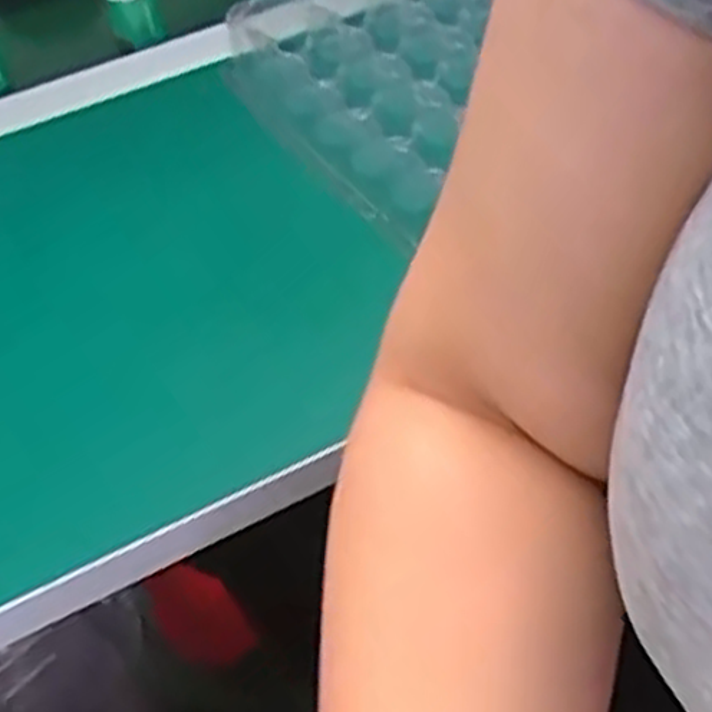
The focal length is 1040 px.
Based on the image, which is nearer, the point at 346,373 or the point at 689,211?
the point at 689,211

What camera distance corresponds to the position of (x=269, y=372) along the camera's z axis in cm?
67.0

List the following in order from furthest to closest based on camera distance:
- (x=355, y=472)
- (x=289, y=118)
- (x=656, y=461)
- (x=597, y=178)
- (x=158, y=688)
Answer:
(x=158, y=688)
(x=289, y=118)
(x=355, y=472)
(x=597, y=178)
(x=656, y=461)

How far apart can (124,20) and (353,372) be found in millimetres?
264

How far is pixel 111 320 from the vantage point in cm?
61.7

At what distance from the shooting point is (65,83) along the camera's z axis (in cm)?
61.4

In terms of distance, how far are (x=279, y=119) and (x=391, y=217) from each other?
102 mm

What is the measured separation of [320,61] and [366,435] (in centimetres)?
30.4

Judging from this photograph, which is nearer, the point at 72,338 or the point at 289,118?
the point at 289,118

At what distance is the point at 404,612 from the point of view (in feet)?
0.976

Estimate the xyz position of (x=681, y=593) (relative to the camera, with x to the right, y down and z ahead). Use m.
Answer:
(0.071, 0.052, 0.229)

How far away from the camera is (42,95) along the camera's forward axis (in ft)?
2.008

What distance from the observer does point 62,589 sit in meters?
0.384

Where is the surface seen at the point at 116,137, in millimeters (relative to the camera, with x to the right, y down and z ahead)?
(-135, -124, 587)

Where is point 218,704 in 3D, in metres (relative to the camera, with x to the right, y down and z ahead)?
(-0.128, 0.326, 1.000)

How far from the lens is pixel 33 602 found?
1.247 ft

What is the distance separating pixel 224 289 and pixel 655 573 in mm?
427

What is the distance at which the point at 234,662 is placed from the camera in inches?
40.53

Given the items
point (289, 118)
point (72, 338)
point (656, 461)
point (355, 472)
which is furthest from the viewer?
point (72, 338)

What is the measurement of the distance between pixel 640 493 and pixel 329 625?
117 mm

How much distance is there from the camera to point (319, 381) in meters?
0.684

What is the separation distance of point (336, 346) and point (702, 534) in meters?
0.469
